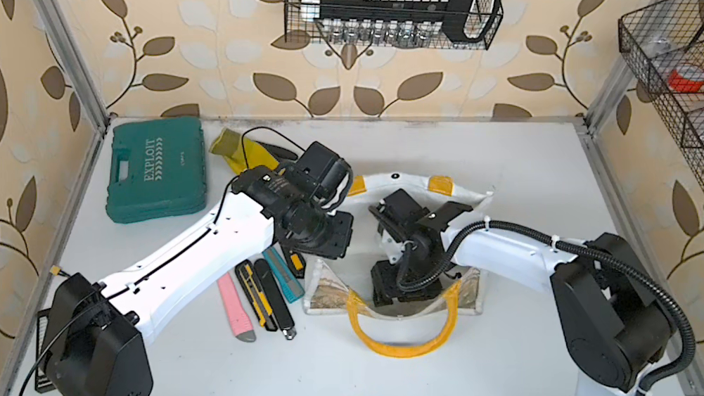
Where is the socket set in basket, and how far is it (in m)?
(462, 8), 0.845 m
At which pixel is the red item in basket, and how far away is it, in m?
(683, 79), 0.821 m
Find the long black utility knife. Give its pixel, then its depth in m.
(284, 321), 0.906 m
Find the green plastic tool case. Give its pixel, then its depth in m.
(156, 166), 1.081 m
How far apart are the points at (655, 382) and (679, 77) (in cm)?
52.9
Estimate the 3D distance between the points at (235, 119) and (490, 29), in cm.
62.5
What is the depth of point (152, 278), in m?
0.478
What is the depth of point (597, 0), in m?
1.024
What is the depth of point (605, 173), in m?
1.160
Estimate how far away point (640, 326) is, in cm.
50.5
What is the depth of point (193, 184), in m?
1.055
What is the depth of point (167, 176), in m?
1.063
